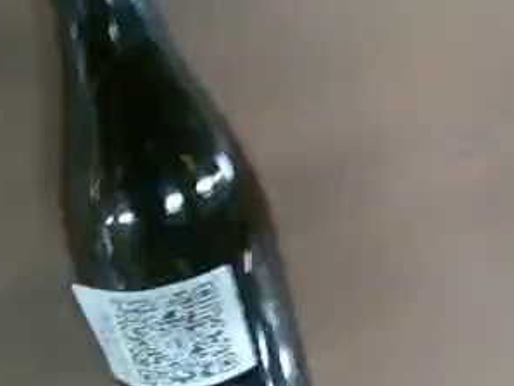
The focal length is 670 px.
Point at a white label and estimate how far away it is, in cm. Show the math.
Location: (175, 336)
Endpoints: (99, 342), (246, 323)
Size in the image = √((246 − 99)² + (342 − 323)²) = 148 px
Real size ≈ 5.9 cm
Depth = focal length × real size ÷ size in the image = 670 × 5.9 ÷ 148 = 26.7 cm
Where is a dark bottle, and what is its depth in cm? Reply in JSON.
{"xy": [183, 293], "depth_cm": 25.4}
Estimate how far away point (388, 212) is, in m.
0.381
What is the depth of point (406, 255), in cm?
39.9
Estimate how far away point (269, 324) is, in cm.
28.4
